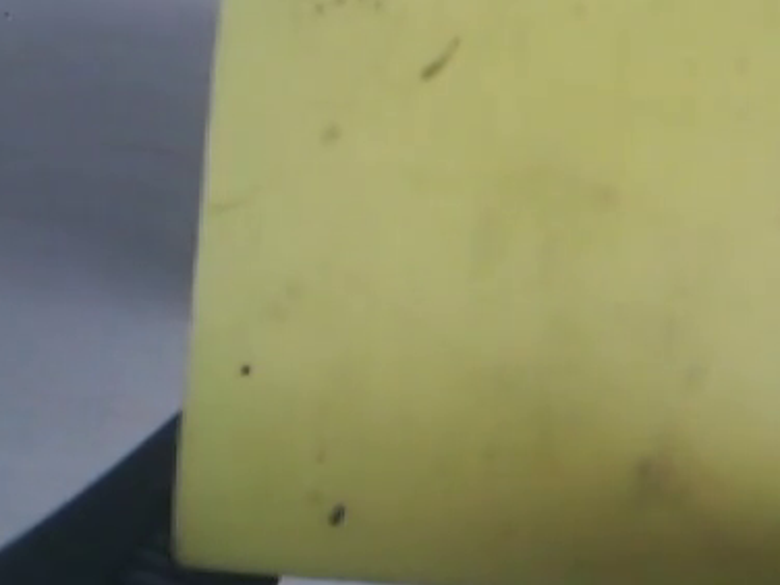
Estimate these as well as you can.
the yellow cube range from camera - 3 inches
